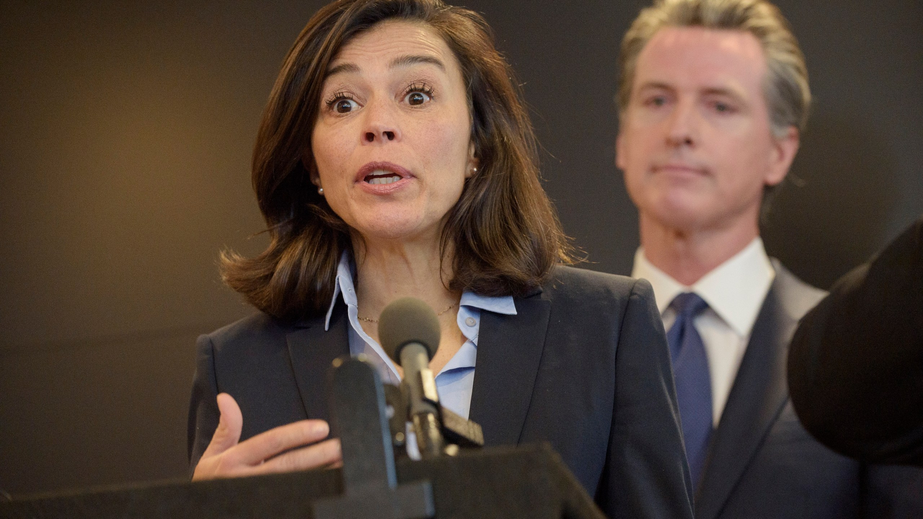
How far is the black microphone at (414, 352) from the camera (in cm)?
324.1
